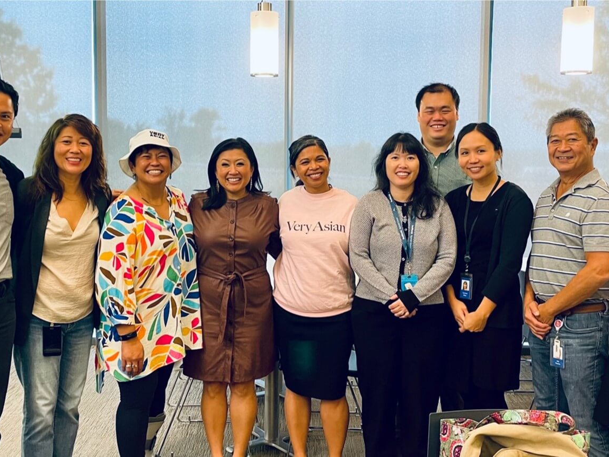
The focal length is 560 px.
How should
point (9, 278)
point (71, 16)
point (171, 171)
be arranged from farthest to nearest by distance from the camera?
point (71, 16) → point (171, 171) → point (9, 278)

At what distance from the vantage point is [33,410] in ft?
6.90

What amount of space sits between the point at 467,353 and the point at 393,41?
11.1 feet

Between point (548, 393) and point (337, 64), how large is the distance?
3.48 meters

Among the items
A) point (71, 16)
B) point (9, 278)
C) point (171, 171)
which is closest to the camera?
point (9, 278)

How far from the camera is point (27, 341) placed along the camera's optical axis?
2.09 m

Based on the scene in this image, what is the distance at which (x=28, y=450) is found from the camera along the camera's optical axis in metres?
2.14

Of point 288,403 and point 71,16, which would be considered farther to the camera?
point 71,16

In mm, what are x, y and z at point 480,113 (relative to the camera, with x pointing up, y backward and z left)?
(1006, -4890, -1547)

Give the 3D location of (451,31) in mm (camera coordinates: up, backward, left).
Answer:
(1724, -4870, -1286)

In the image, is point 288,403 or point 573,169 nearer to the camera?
point 573,169

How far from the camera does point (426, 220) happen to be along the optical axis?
235 centimetres

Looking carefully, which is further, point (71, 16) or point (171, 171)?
point (71, 16)

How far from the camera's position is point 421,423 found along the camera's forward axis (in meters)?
2.38

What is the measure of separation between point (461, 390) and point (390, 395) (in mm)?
297

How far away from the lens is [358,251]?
2.39m

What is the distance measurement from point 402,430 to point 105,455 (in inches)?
60.4

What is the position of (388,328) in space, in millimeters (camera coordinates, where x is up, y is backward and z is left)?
(-424, -2357, -356)

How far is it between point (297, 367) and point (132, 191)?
3.44ft

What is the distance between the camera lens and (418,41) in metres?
4.92

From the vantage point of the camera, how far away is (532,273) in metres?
2.23

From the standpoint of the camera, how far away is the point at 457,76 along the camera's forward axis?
489cm

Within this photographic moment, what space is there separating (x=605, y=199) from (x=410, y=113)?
10.1 feet
